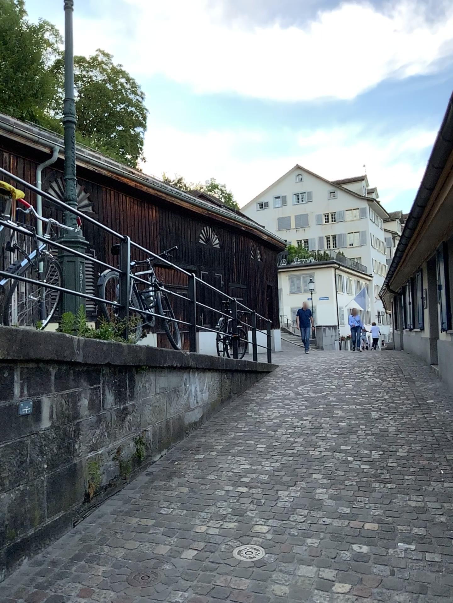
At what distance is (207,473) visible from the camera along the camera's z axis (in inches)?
164

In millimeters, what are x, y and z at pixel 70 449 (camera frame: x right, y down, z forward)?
(-1029, 1032, 3344)

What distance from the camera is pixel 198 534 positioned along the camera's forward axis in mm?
3092

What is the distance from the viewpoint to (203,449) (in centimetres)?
483

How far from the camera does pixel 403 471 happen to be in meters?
4.03

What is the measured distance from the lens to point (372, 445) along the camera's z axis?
4730 millimetres

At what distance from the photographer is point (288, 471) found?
4.14 meters

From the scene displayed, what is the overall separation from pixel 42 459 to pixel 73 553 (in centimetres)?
56

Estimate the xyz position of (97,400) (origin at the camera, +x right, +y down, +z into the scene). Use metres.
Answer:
(-0.95, 0.78, 3.70)

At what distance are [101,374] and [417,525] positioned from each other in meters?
2.37

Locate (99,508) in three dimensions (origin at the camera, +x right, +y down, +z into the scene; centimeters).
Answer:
(-88, 149, 351)

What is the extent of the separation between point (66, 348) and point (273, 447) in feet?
8.11

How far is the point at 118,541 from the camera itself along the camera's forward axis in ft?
9.92

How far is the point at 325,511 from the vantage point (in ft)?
11.0

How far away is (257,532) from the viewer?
10.2 feet
